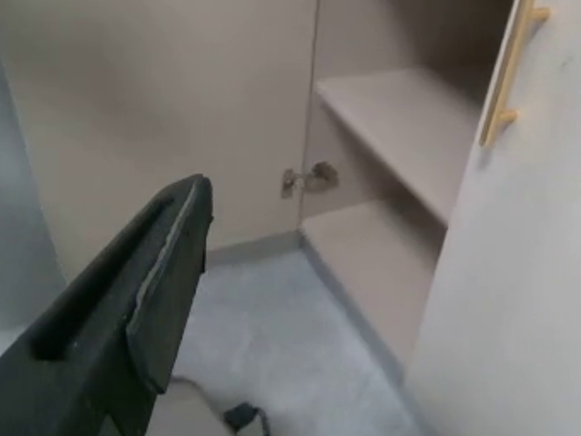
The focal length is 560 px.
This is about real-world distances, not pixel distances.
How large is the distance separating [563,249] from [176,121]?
583 millimetres

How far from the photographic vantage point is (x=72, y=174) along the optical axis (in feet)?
2.76

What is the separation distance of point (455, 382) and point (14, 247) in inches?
28.14

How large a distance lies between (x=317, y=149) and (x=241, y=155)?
0.444 feet

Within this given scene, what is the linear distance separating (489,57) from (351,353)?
60.0 cm

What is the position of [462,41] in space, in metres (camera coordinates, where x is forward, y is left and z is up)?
(0.932, -0.304, 0.311)

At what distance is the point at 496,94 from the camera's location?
0.45m

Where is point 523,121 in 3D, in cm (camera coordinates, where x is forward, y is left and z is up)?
(46.2, -20.8, 8.5)

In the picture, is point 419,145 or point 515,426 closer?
point 515,426

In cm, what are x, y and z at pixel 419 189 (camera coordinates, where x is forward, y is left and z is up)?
(65.7, -16.0, 3.3)

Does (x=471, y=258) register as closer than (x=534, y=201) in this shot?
No

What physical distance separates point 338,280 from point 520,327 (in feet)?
1.47

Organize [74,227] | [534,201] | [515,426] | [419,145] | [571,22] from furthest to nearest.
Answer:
[74,227], [419,145], [515,426], [534,201], [571,22]

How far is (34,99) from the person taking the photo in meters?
0.76

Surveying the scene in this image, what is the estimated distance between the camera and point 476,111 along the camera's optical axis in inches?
32.66

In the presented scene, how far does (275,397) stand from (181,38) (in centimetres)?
57.0

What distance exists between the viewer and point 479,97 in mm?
865

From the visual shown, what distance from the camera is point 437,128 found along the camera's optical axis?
2.571ft

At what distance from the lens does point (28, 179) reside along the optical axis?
2.921 ft

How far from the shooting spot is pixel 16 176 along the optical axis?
880mm

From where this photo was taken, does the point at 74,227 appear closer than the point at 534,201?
No

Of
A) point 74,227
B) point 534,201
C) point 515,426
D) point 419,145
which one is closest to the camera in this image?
point 534,201

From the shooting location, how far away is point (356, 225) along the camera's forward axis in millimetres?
1033
